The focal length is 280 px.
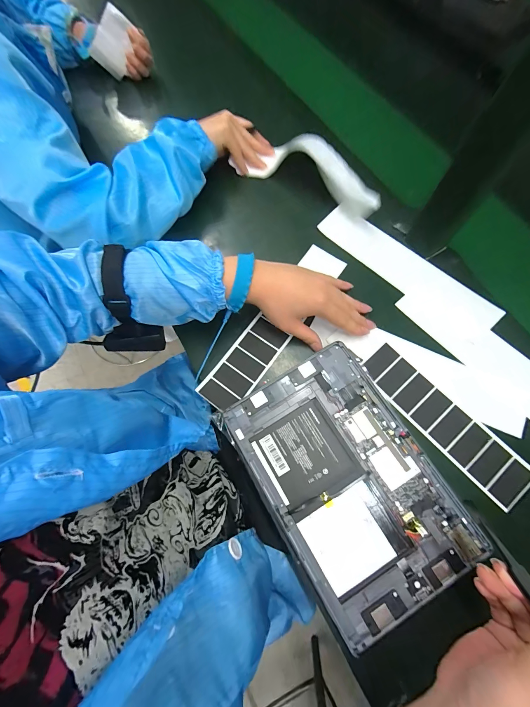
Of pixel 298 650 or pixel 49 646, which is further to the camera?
pixel 298 650

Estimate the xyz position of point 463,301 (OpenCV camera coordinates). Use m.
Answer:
(0.260, -0.068, 0.370)

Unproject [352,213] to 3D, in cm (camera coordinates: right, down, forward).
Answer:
(12.9, -20.7, 41.5)

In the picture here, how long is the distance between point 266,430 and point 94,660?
20.8 centimetres

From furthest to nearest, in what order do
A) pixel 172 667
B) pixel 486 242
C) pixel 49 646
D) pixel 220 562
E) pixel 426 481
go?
pixel 486 242 → pixel 426 481 → pixel 220 562 → pixel 172 667 → pixel 49 646

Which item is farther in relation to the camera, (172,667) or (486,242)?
(486,242)

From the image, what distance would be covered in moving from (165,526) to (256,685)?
38.05 inches

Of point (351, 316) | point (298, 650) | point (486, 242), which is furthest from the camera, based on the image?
point (298, 650)

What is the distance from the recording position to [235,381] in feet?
1.208

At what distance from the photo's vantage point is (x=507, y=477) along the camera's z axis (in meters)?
0.314

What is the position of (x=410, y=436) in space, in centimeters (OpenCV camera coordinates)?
(15.8, 9.0, 30.6)

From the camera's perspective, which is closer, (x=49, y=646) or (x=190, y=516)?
(x=49, y=646)

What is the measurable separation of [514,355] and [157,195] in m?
0.511

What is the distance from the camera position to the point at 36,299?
0.833 feet

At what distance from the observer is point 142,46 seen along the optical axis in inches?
20.40

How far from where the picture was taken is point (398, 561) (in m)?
0.280

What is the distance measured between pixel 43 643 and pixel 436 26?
1.578 m

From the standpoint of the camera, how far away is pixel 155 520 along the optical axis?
0.898 ft

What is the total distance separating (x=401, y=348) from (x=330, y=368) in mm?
103

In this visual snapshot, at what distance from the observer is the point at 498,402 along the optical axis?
33.3 centimetres

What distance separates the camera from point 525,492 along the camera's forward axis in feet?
1.010

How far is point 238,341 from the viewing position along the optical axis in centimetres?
38.2

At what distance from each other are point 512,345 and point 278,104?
0.574 m
